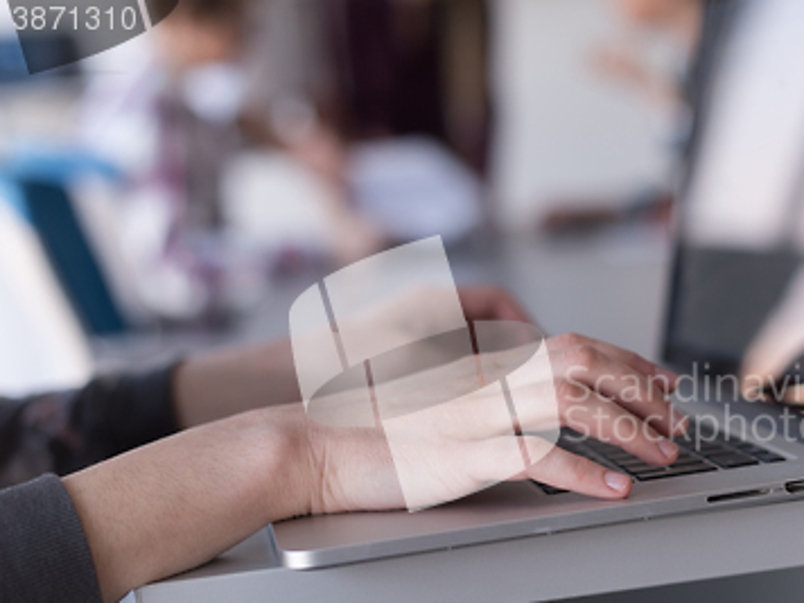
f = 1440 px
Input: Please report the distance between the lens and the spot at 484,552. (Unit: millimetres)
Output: 520 mm
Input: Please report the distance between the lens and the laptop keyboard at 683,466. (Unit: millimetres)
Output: 573 mm
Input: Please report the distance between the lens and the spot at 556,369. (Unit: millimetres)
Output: 572 mm
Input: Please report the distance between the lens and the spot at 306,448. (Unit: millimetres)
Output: 551 mm
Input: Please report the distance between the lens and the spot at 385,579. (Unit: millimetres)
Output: 514 mm
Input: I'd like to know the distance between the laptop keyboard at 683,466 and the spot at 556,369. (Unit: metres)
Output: 0.063 m
